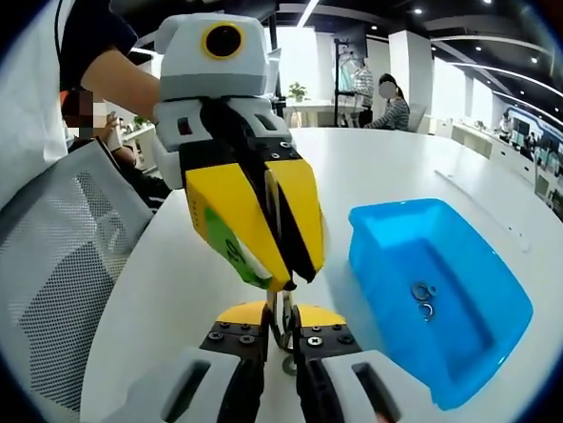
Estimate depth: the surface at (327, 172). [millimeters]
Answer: 359 millimeters.
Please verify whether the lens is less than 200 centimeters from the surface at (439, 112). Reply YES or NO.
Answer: NO.
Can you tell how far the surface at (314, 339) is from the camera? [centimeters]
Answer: 7.1 centimeters.
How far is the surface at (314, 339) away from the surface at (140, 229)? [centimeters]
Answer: 28.9 centimeters.
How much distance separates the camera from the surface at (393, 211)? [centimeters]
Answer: 16.6 centimeters.
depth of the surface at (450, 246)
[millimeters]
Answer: 152 millimeters.
